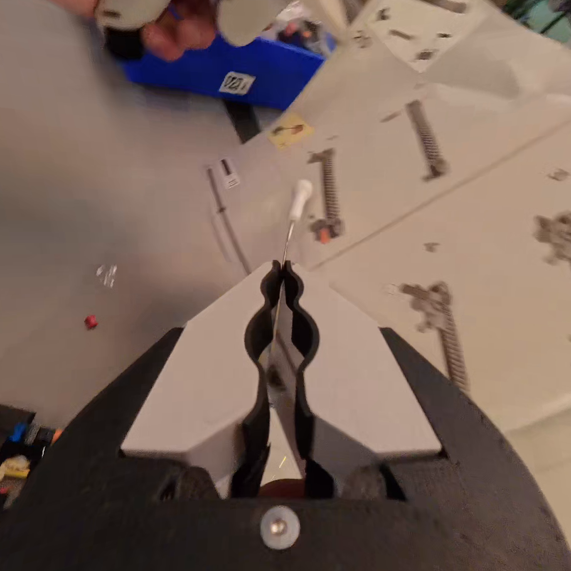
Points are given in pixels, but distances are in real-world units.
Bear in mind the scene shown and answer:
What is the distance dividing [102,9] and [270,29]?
25.8cm

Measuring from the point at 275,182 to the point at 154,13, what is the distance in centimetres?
13.9

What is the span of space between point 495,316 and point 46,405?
0.942 feet

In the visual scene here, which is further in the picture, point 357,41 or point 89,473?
point 357,41

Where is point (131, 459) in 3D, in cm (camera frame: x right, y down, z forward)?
(-2.9, 3.2, 6.1)

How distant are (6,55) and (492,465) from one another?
48.0cm

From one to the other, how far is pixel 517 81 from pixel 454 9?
6.1 cm

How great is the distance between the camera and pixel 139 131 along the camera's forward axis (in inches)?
14.87

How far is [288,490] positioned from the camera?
21.2cm

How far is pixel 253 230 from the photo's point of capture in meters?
0.180

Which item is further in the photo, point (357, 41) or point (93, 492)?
point (357, 41)

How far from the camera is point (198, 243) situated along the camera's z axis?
0.362 meters

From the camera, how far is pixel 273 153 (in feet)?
0.660

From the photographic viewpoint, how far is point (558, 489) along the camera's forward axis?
133 millimetres

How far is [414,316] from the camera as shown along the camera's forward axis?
0.467 ft

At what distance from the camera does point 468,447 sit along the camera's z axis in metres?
0.064

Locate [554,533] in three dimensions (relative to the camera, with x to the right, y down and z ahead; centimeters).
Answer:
(4.2, 3.9, 5.2)

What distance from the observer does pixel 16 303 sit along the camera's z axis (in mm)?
253

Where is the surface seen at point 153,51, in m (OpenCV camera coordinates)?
(-0.090, -0.158, 0.232)

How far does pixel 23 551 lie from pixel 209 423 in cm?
3.2
